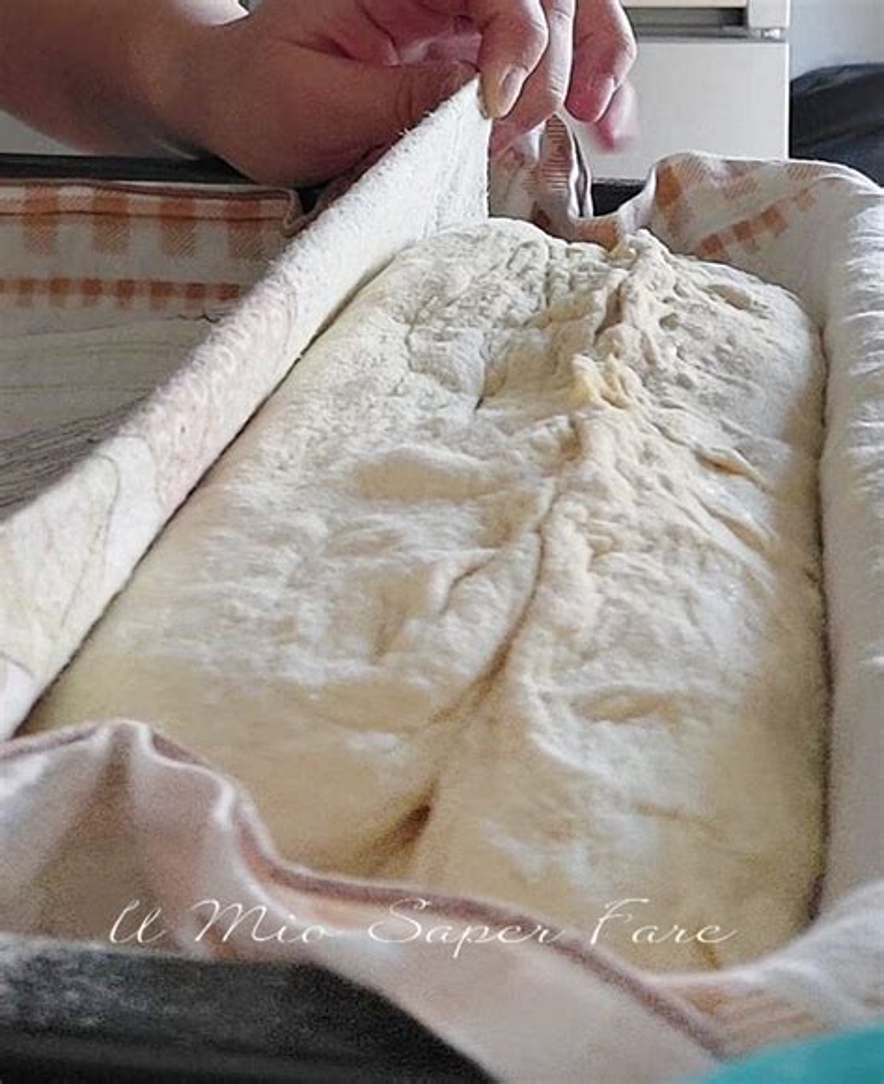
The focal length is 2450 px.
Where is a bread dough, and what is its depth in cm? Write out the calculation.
Pixel: (517, 592)
Edges: (120, 597), (819, 592)
Size in pixels = sqrt((819 - 120)**2 + (597 - 592)**2) = 699 px
Real size ~ 18.0 cm
Distance = focal length * real size / size in pixels = 2450 * 18.0 / 699 = 63.1 cm
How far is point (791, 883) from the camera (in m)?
0.582
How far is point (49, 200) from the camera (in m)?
0.891
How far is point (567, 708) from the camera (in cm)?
60.2
